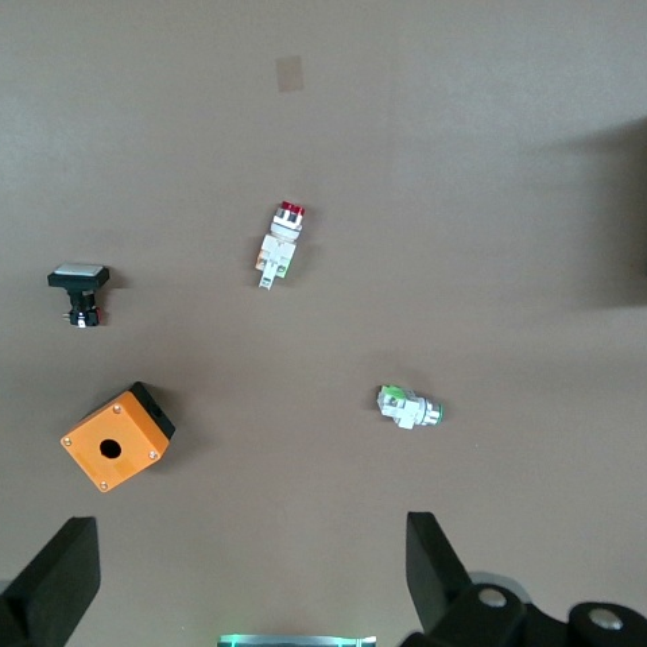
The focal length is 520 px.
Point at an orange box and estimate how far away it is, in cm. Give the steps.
Position in the image: (124, 437)
Endpoints: (82, 469), (160, 410)
Span in the image = √((160 - 82)² + (469 - 410)²) = 98 px
Physical span ≈ 9.6 cm
Distance = focal length × physical span / span in the image = 520 × 9.6 / 98 = 50.9 cm
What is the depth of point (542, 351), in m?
0.54
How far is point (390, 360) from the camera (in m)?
0.55
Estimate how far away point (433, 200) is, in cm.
50.3
